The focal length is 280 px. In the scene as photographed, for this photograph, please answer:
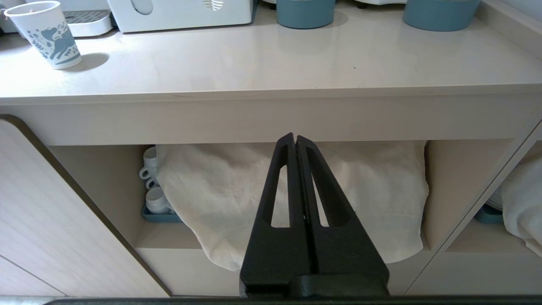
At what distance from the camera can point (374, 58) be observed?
1.430ft

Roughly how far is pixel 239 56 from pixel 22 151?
0.423 m

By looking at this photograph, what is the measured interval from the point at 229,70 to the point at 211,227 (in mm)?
460

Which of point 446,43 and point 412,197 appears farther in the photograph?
point 412,197

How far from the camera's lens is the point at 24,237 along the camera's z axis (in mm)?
719

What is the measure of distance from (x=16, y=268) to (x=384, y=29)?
1.224 m

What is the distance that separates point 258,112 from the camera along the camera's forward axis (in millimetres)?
415

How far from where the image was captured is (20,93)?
42.4cm

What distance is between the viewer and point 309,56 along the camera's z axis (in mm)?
454

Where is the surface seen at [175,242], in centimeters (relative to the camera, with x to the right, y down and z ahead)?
(-26.8, 24.5, 76.8)

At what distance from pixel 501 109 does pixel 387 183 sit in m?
0.311

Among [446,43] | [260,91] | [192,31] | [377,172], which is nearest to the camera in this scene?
[260,91]

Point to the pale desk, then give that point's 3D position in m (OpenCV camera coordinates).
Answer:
[262,63], at (-0.013, -0.146, 0.446)

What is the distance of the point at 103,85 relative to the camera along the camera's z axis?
424 mm

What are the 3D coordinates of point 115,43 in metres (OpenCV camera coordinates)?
(-0.308, -0.219, 0.546)

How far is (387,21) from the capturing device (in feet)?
1.796

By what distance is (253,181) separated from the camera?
0.690 meters

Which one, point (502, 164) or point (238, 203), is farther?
point (238, 203)
